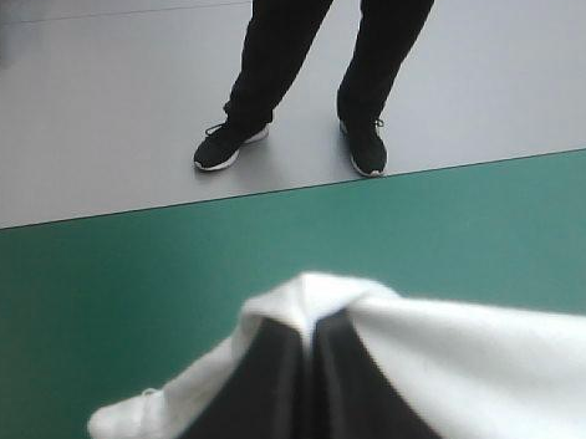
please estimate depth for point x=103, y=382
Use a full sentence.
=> In this image, the depth of point x=103, y=382 is roughly 0.56 m.
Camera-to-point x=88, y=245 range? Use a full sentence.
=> The camera sees point x=88, y=245 at a depth of 0.65 m.
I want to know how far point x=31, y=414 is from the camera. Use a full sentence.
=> The depth of point x=31, y=414 is 0.54 m.
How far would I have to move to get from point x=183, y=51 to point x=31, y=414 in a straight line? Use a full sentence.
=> The direct distance between point x=183, y=51 and point x=31, y=414 works out to 1.76 m.
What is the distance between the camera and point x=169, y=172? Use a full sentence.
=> The range from the camera to point x=169, y=172 is 1.79 m.
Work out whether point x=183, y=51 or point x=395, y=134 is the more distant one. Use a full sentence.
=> Comparing point x=183, y=51 with point x=395, y=134, the object at greater depth is point x=183, y=51.
